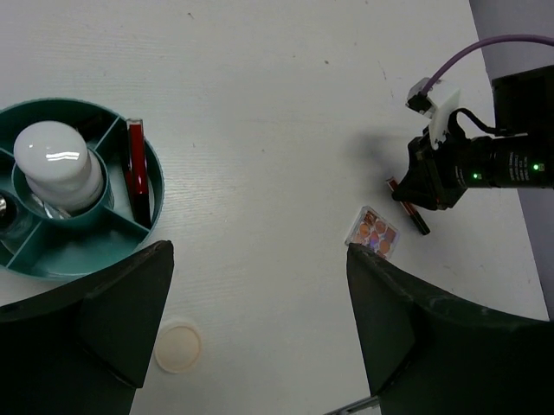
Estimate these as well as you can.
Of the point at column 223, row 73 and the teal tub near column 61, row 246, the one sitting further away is the point at column 223, row 73.
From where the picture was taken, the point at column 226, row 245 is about 407 mm away.
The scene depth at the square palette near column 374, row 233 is 490 mm.
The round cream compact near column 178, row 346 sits 357 mm from the camera.
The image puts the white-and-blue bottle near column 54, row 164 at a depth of 185 mm.
